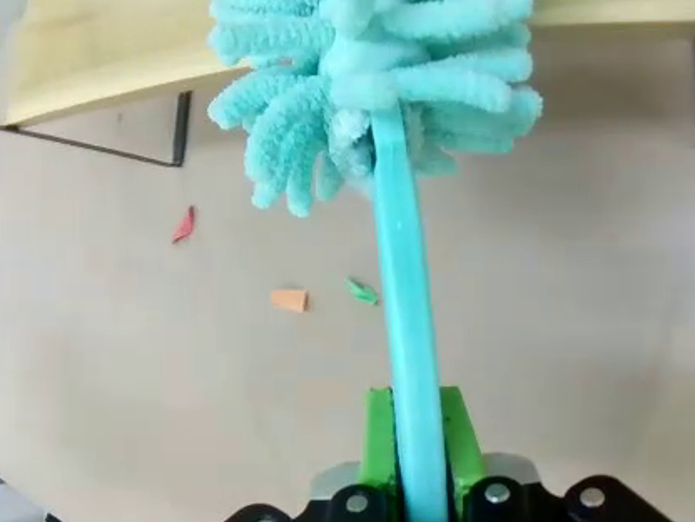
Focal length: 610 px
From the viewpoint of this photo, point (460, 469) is 11.6 centimetres away.
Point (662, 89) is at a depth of 29.2 centimetres.
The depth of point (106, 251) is 52.0 centimetres.
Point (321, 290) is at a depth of 39.9 centimetres.
